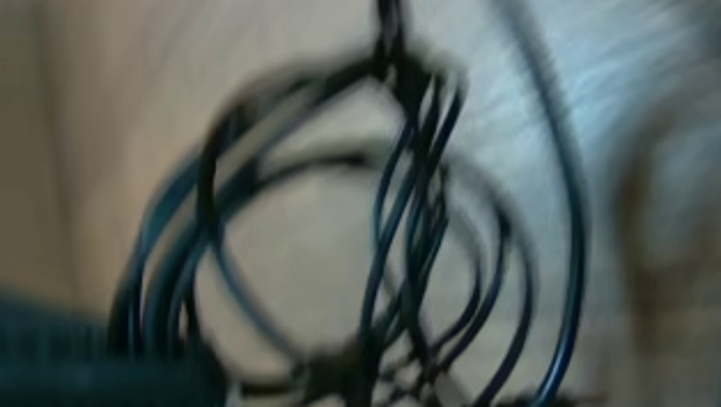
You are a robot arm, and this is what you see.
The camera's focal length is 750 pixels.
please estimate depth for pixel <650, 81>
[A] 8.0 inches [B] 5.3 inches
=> A
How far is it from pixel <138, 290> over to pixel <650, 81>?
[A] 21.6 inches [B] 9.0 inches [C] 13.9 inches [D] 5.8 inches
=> D
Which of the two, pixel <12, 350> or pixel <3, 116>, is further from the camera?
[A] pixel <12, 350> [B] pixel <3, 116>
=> B
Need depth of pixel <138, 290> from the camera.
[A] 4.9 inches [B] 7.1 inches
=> B
